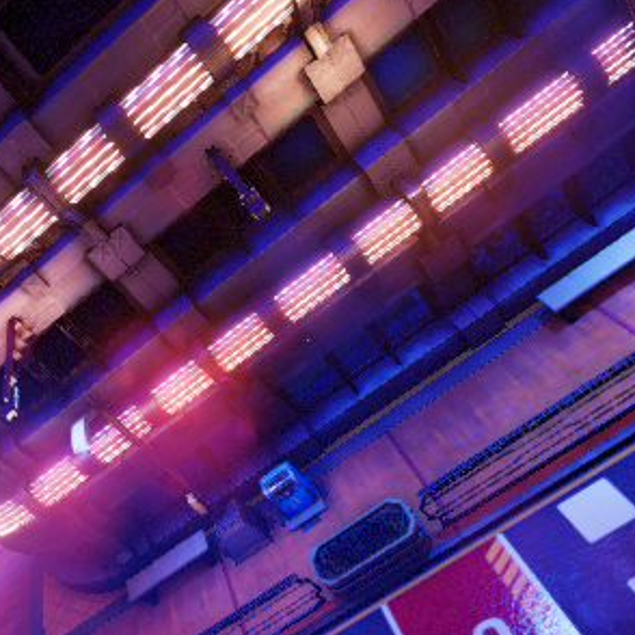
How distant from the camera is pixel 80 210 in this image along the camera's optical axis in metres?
11.8

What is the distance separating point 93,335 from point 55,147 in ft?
13.9

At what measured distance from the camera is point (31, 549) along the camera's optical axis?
15949mm

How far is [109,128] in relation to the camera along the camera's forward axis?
36.2ft

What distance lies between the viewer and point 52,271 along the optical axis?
1261cm

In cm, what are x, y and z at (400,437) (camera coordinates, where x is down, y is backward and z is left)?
(280, -1624, -178)

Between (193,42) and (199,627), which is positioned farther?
(199,627)

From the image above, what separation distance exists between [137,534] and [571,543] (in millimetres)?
9980

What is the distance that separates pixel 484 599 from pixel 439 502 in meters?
2.20

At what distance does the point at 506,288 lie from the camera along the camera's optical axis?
16.9m

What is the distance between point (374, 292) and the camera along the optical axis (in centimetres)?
1547

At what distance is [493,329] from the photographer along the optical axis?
16925 mm

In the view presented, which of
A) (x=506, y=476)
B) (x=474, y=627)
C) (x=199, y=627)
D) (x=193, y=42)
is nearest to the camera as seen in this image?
(x=193, y=42)

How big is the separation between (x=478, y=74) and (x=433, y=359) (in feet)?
20.0

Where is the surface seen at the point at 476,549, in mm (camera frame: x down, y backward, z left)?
(4496, -13662, -2931)

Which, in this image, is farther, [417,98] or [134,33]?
[417,98]

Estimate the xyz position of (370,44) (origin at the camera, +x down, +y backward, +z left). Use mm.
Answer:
(-4620, -12996, -750)

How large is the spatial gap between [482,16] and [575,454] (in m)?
8.27

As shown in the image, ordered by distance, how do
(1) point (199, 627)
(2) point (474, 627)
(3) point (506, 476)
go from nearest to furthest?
1. (2) point (474, 627)
2. (3) point (506, 476)
3. (1) point (199, 627)

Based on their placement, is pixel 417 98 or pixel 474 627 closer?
pixel 474 627

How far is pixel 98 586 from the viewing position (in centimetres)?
1705

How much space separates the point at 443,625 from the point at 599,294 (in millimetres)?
7847

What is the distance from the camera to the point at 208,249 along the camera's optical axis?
566 inches
